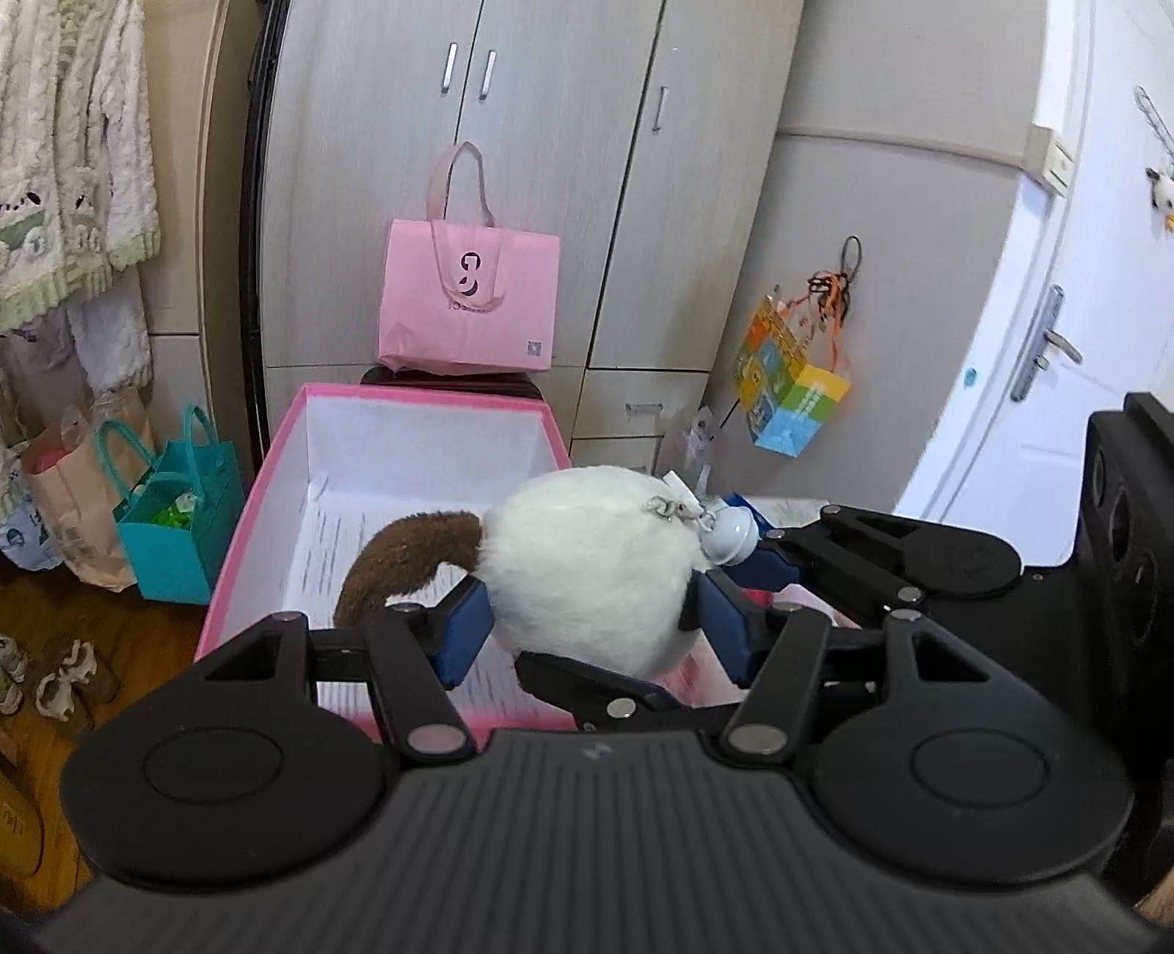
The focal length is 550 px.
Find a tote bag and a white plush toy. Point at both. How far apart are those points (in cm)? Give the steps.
Tote bag: at (467, 303), depth ≈ 92.2 cm
White plush toy: at (585, 564), depth ≈ 13.7 cm
Gap in the image plane ≈ 36.4 cm
Depth gap = 92.2 − 13.7 = 78.5 cm
Distance = √(gap in the image plane² + depth gap²) = √(36.4² + 78.5²) = 86.5 cm
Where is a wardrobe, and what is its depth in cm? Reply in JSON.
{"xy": [621, 124], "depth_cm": 94.6}
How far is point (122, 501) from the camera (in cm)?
75.4
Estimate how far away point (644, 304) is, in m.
1.19
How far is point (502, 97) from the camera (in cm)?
84.2
